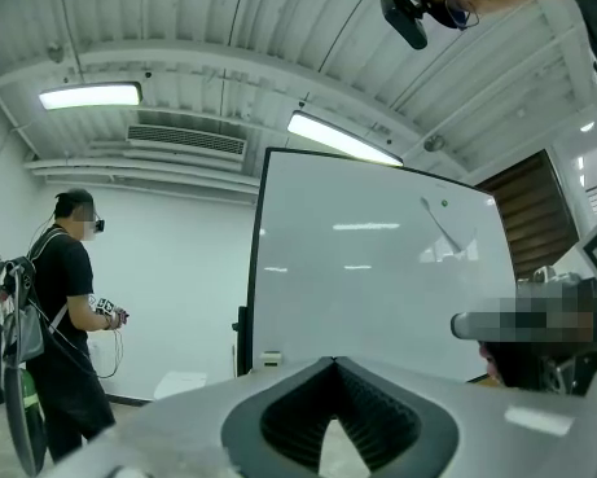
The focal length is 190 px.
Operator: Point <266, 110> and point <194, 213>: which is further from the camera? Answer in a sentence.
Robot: Given point <266, 110> and point <194, 213>, the farther one from the lens is point <194, 213>.
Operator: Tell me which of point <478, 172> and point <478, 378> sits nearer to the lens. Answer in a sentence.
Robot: Of point <478, 172> and point <478, 378>, the lower depth value goes to point <478, 378>.
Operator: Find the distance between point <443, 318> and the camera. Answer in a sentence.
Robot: The distance from the camera to point <443, 318> comes out to 539 mm.
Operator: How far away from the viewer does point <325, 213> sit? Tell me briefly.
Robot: The depth at point <325, 213> is 645 mm.
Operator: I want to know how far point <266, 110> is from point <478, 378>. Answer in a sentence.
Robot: The real-world distance between point <266, 110> and point <478, 378> is approximately 2355 mm.
